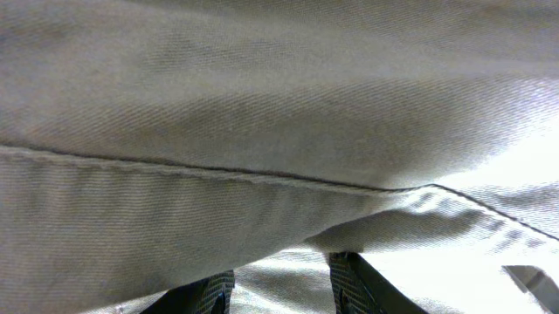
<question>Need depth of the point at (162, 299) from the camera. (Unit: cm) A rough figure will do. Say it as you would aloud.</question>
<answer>Six centimetres</answer>
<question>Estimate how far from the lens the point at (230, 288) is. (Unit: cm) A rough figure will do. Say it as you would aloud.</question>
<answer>Nine centimetres</answer>
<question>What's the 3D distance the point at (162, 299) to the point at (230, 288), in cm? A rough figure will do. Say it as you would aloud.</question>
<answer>Four centimetres</answer>
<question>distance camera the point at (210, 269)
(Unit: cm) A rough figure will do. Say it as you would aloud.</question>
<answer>Seven centimetres</answer>
